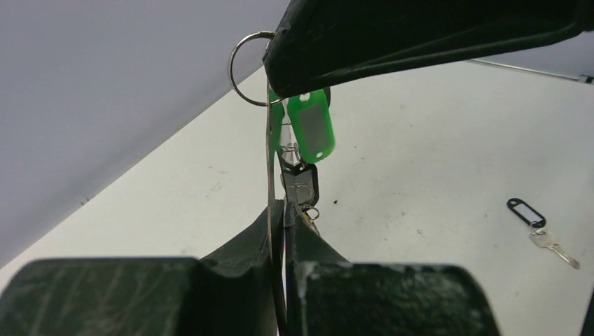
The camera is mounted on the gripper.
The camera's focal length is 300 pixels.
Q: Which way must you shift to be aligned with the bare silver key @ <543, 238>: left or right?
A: right
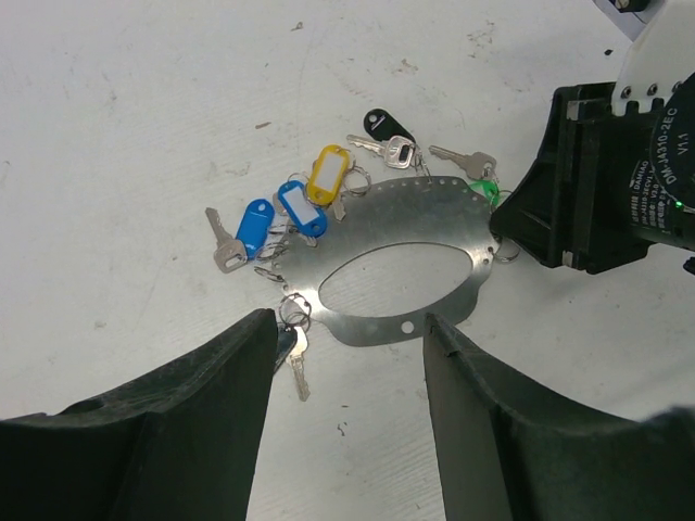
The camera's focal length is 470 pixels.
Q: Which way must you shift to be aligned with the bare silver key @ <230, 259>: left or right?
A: left
